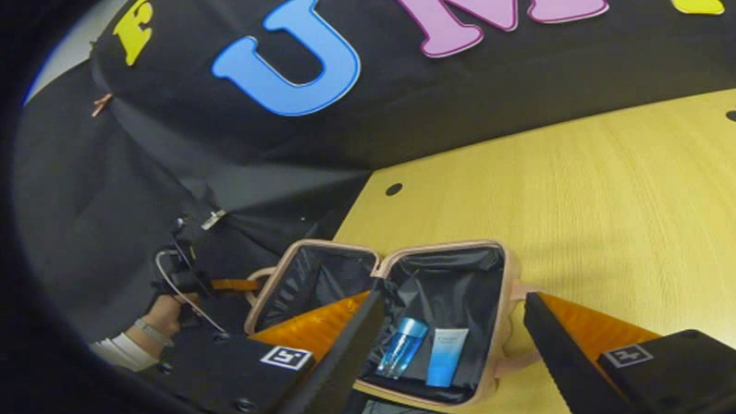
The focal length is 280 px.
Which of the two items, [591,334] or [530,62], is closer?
[591,334]

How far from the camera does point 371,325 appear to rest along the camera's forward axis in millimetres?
132

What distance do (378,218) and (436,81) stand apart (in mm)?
401

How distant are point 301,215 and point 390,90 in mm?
510

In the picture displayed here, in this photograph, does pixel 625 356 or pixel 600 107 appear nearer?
pixel 625 356

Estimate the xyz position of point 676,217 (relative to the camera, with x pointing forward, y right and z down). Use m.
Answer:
(0.205, 0.431, 0.020)

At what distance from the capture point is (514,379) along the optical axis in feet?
0.801

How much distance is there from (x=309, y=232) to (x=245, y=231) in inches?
8.87

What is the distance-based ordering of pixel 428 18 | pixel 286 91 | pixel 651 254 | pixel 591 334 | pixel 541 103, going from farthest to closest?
1. pixel 286 91
2. pixel 541 103
3. pixel 428 18
4. pixel 651 254
5. pixel 591 334

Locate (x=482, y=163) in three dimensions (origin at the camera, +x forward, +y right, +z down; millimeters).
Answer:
(594, 256, -115)

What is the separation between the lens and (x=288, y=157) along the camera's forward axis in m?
0.750

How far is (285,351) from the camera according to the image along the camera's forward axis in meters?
0.083

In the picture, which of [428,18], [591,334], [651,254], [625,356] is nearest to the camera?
[625,356]

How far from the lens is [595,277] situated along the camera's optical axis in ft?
0.870

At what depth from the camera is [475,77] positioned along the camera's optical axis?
48.7cm

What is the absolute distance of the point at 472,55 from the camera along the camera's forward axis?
1.461 feet

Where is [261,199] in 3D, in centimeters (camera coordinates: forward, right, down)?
(80.1, -33.2, -2.5)

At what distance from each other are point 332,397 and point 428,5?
23.02 inches

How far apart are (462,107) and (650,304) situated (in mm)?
571

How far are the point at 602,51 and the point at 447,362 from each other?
2.273 ft

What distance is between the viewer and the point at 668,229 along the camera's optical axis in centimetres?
21.0

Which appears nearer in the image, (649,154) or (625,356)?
(625,356)

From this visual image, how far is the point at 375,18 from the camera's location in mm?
423
